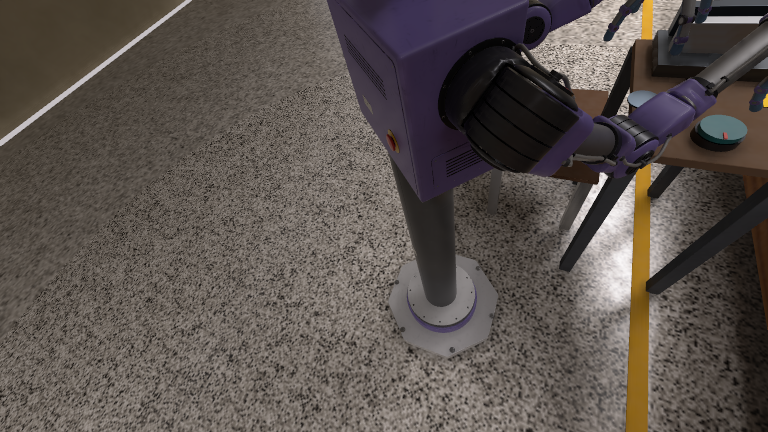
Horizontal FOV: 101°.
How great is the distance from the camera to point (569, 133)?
40.2 cm

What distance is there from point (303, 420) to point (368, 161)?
1.579m

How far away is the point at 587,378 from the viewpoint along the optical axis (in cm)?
133.6

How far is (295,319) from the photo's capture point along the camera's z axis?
5.693ft

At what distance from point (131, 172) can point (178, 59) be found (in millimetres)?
1896

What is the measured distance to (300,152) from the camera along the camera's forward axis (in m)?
2.489

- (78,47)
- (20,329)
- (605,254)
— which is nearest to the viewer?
(605,254)

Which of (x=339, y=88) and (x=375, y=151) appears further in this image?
(x=339, y=88)

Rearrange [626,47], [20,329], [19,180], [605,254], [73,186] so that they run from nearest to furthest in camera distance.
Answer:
[605,254] < [20,329] < [626,47] < [73,186] < [19,180]

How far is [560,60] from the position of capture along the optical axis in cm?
248.7

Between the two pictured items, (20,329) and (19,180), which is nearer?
(20,329)

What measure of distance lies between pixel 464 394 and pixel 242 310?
1.257m

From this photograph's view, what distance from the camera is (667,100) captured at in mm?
614

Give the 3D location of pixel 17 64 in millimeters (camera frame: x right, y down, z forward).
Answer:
(-4128, -1706, 3615)

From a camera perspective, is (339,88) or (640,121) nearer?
(640,121)

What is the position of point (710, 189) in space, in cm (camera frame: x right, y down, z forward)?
(171.0, -13.9, 168.1)

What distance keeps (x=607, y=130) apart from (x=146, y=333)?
235.5cm

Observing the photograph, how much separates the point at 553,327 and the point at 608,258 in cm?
46.7

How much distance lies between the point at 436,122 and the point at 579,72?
8.212ft

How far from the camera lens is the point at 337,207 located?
6.926ft

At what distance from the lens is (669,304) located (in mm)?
1427

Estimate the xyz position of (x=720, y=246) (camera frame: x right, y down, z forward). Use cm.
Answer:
(114.1, 10.3, 108.9)

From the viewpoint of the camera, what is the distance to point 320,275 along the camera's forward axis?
185.5 centimetres
